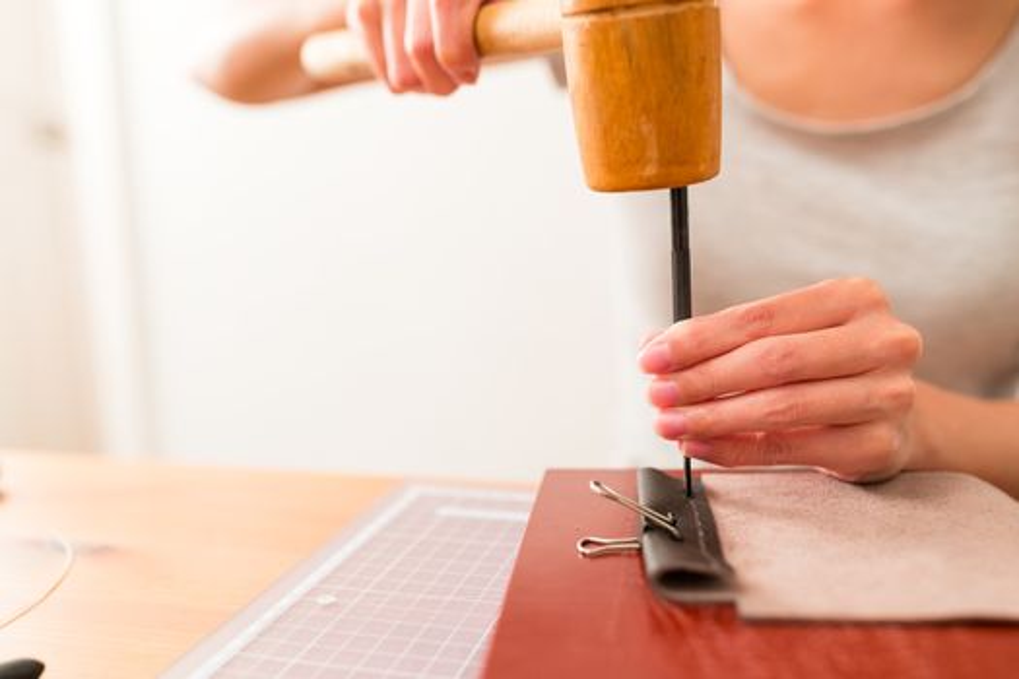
For this image, determine the depth of the tool shaft. Measure in cm. Along the camera's viewing axis, the tool shaft is 55.8 cm out.
Camera distance of the binder clip handle at (639, 509) in cm? Measured from the camera, the binder clip handle at (639, 509) is 56.0 cm away.
What's the depth of the spot at (410, 581) in this frame in cm? From the viewpoint of this photo, the spot at (410, 581) is 62.0 cm away.
Let me know the depth of the spot at (759, 549). Measure in cm. The camera sees the spot at (759, 549) at a depth of 53.5 cm.
The spot at (688, 328) — depth in cm? The distance between the lens and the spot at (688, 328) is 55.3 cm.
